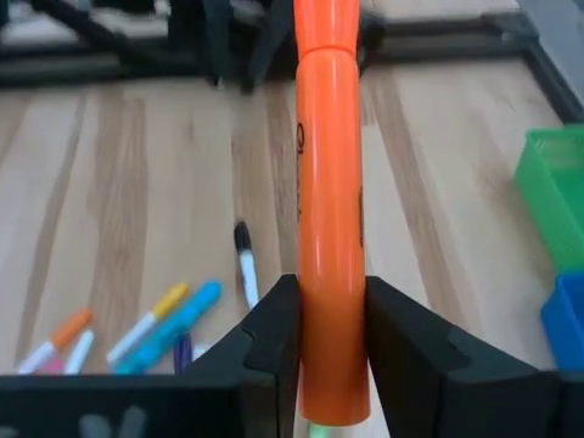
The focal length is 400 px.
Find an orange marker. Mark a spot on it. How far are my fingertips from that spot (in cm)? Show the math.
Where the fingertips would meet: at (331, 288), depth ≈ 10.9 cm
Orange marker: at (336, 405), depth ≈ 9.2 cm
Forward = object depth − fingertip depth = 9.2 − 10.9 = -1.7 cm
Right of the fingertips ≈ 0.0 cm
Down from the fingertips ≈ 2.5 cm
Distance = √(forward² + right² + down²) = √((-1.7)² + 0.0² + 2.5²) = 3.0 cm
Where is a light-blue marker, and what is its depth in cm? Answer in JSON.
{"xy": [141, 359], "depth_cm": 31.6}
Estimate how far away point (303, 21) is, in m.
0.103
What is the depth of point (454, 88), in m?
0.506
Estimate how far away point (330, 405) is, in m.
0.093
